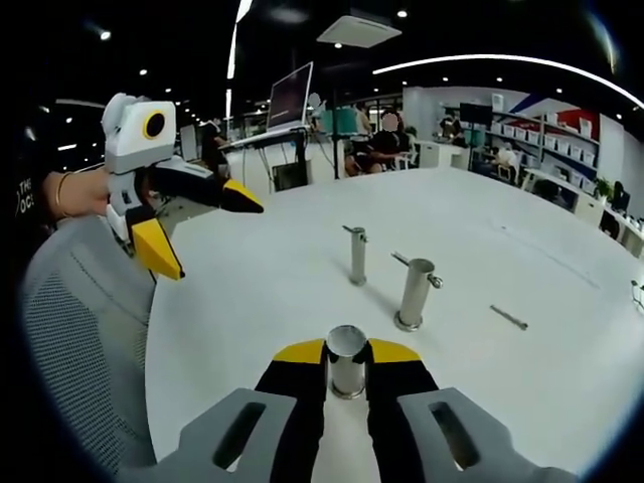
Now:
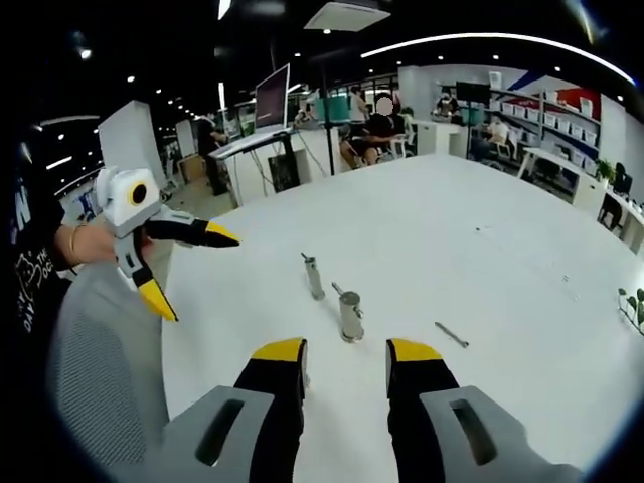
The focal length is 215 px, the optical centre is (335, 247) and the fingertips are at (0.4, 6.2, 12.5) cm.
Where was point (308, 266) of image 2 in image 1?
[355, 237]
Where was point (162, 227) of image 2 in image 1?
[169, 179]
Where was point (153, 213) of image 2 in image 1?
[163, 158]
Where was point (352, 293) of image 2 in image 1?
[424, 260]
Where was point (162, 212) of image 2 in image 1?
[173, 162]
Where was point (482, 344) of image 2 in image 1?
[536, 326]
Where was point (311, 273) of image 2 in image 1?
[356, 248]
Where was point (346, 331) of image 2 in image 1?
[403, 316]
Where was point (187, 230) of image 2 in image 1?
[200, 186]
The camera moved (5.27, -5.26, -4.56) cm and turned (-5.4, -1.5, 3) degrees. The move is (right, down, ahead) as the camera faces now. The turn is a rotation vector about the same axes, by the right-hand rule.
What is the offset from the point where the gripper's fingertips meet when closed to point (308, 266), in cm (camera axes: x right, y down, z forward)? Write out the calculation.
In image 1: (355, 237)
Lens distortion: small
Corrected for the turn = (355, 237) rotated by (5.4, 1.5, -3) degrees = (360, 215)
Disparity in x = 360 - 308 = 52 px
Pixels from centre = 360 - 335 = 25 px
Depth = (focal length × move right - pixels from centre × move ahead) / disparity = (215 × 5.27 - 25 × (-4.56)) / 52 = (1133.05 - (-114)) / 52 = 1247.05 / 52 = 24.0 cm
Right of the camera = (x - centre x) × depth / focal length = (308 - 335) × 24.0 / 215 = -3.0 cm
Down from the camera = (y - centre y) × depth / focal length = (266 - 247) × 24.0 / 215 = 2.1 cm
Offset = (right, down, depth) - fingertips = (-3.0, 2.1, 24.0) - (0.4, 6.2, 12.5) = (-3.4, -4.1, 11.5) cm
Between the fingers? no
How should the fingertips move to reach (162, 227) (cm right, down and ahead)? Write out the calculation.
In image 1: (169, 179)
Lens distortion: too large to triangulate
Depth ≈ 20.3 cm
Right of the camera ≈ -21.5 cm
Down from the camera ≈ -2.4 cm
Offset = (right, down, depth) - fingertips = (-21.5, -2.4, 20.3) - (0.4, 6.2, 12.5) = (-21.9, -8.6, 7.8) cm
Between the fingers? no
